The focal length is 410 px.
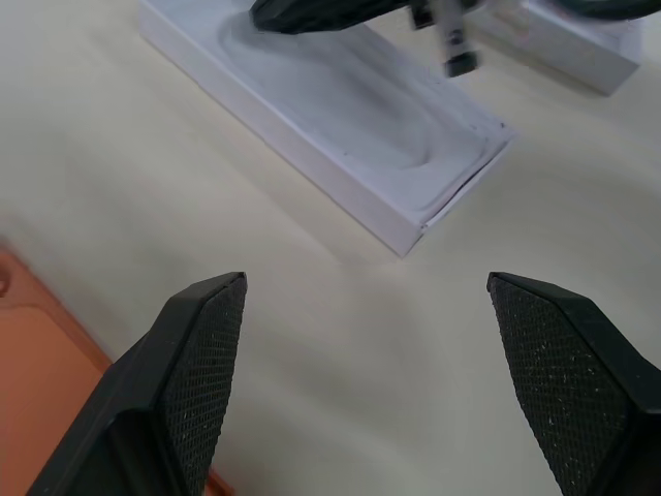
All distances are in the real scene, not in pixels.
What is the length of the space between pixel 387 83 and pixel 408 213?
3.68 inches

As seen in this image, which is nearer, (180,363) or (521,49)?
(180,363)

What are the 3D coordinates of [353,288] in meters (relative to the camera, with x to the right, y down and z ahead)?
(0.009, 0.015, 0.156)

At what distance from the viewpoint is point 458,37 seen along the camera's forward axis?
0.524 feet

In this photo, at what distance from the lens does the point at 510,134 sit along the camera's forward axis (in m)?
0.214

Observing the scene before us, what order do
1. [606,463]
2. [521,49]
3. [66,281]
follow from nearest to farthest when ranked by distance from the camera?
1. [606,463]
2. [66,281]
3. [521,49]

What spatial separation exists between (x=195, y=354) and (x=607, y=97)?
323mm

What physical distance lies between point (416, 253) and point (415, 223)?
1.3 cm

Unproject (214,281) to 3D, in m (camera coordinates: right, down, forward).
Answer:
(-0.026, 0.007, 0.093)

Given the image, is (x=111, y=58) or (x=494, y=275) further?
(x=111, y=58)

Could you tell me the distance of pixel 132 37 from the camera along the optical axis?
0.204 m

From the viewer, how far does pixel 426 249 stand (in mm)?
173

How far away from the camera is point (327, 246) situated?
164 mm

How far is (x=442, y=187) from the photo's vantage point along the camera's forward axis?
0.187 meters

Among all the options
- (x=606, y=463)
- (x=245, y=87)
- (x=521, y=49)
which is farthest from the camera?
(x=521, y=49)

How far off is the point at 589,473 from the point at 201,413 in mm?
64

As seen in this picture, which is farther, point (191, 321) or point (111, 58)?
point (111, 58)

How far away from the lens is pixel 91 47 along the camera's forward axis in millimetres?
195

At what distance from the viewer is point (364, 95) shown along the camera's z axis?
0.215 m

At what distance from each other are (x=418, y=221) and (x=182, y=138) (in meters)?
0.108

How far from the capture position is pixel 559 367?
7.2 centimetres

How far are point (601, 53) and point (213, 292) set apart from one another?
302mm

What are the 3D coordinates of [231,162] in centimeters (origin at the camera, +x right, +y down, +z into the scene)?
(-4.2, -3.7, 17.5)
